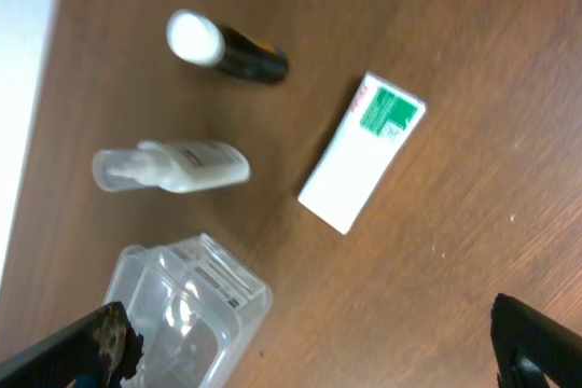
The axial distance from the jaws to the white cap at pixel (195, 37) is 181 millimeters.
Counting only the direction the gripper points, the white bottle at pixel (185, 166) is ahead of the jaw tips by 191 millimeters.
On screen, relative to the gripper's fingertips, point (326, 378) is lower.
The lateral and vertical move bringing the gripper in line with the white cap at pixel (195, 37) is 68 millimeters to the left and 69 millimeters up.
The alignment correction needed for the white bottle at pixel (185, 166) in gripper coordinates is 90 millimeters to the left and 26 millimeters down.
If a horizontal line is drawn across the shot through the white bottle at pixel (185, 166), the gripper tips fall below it.
